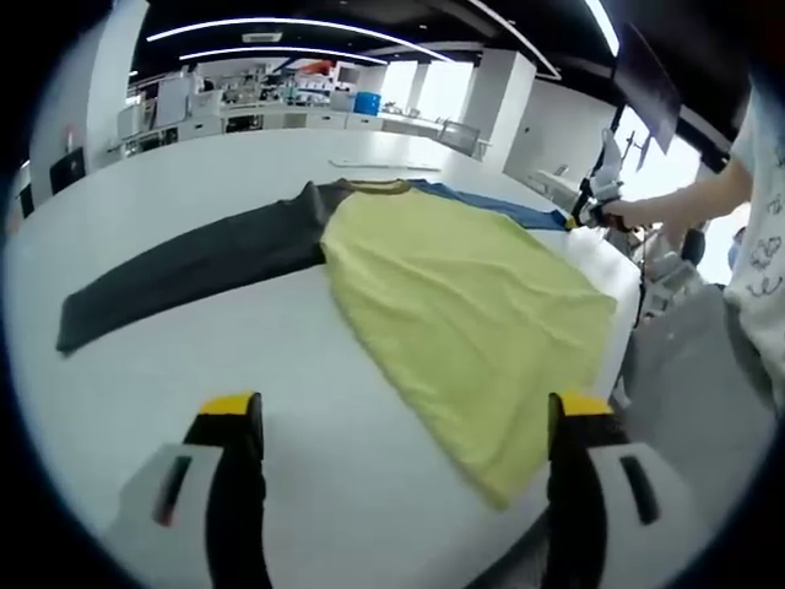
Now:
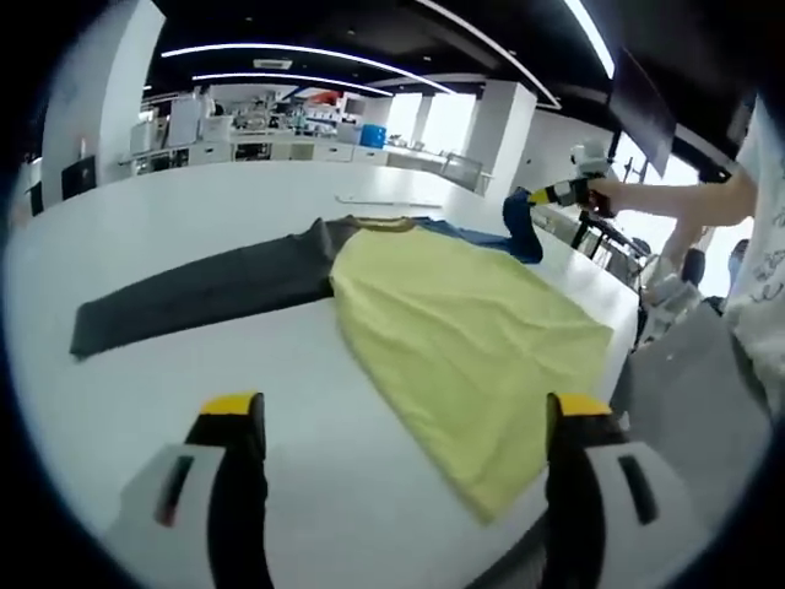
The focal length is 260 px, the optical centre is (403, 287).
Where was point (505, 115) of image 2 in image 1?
[504, 84]
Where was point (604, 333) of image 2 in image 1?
[608, 303]
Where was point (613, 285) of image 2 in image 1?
[614, 255]
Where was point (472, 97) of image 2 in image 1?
[470, 65]
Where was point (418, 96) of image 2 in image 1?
[414, 64]
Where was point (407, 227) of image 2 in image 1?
[403, 189]
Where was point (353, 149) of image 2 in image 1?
[347, 116]
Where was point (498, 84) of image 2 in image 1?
[496, 52]
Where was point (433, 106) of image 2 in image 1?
[429, 73]
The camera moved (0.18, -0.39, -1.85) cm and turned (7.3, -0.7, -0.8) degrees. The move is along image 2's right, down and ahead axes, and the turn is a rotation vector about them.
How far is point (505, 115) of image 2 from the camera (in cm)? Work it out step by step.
Same point in image 1: (504, 84)
Lens distortion: too large to triangulate
Depth by eye ≈ 349.4 cm
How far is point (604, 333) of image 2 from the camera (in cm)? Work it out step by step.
Same point in image 1: (608, 303)
Lens distortion: too large to triangulate
Depth by eye ≈ 32.5 cm
